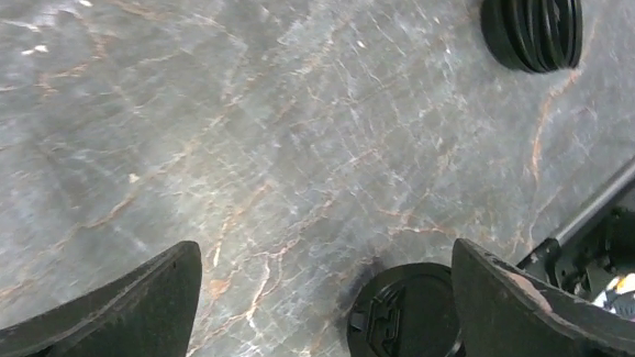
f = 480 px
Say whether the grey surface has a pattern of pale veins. Yes, it does
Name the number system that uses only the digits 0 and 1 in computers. Binary
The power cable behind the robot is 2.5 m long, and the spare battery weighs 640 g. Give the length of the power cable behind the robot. 2.5 m
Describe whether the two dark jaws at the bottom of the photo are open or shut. The jaws are open.
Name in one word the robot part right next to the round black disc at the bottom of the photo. Finger
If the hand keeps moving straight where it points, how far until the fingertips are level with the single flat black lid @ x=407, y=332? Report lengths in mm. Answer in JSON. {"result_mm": 35}
